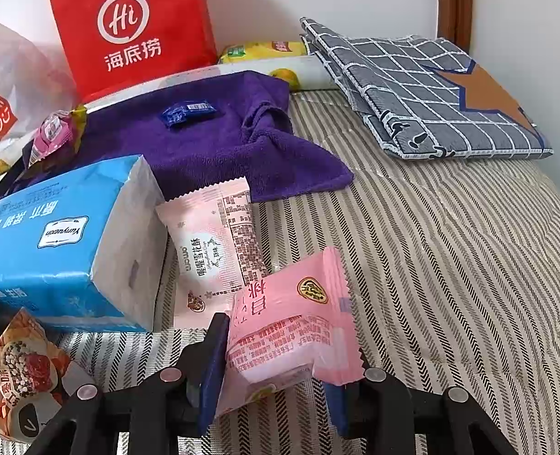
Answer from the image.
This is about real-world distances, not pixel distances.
Euclidean distance the spot at (131, 113) to the spot at (284, 231): 278 mm
far object the spot at (342, 413) vs the spot at (151, 101): the spot at (151, 101)
the spot at (131, 113) observed depth: 304 mm
depth to the spot at (490, 206): 174 mm
measured distance the spot at (342, 413) to the spot at (361, 16): 589 mm
